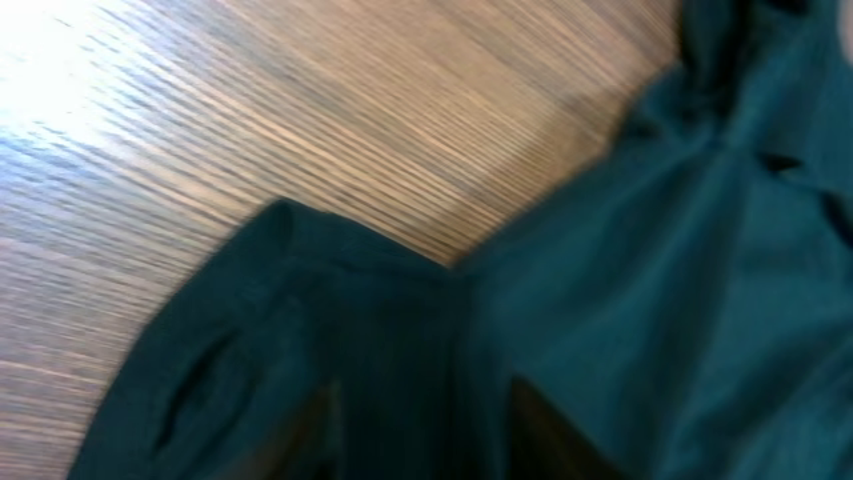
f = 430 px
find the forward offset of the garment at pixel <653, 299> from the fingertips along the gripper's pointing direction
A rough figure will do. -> 11 cm.
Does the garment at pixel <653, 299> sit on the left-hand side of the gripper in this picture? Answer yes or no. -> No.
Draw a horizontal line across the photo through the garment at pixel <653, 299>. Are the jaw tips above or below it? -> Below.
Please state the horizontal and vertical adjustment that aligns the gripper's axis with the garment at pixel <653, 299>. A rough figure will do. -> Right 11 cm, then down 5 cm.
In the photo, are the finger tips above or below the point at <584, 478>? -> Above.
